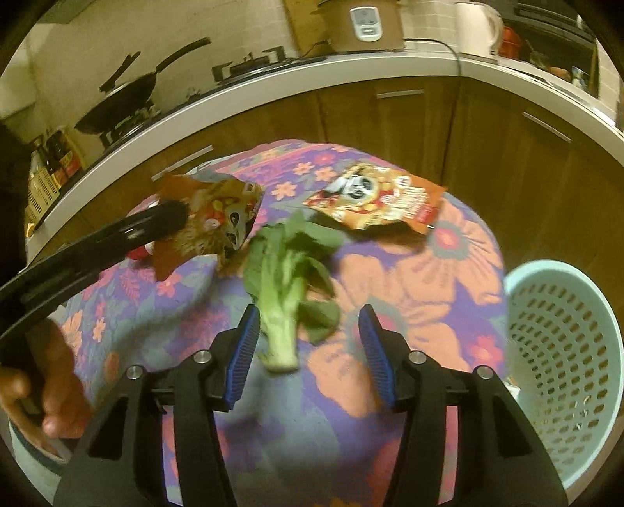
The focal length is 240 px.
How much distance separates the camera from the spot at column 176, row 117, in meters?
Around 0.332 m.
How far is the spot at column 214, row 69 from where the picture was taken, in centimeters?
It's roughly 50.8 cm from the lens.
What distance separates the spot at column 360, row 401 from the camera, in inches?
Around 4.5 in.
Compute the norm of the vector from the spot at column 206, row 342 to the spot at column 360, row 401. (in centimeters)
It comes to 11.7 cm.
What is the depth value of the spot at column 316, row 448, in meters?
Somewhere near 0.100 m.
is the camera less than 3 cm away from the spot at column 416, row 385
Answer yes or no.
no
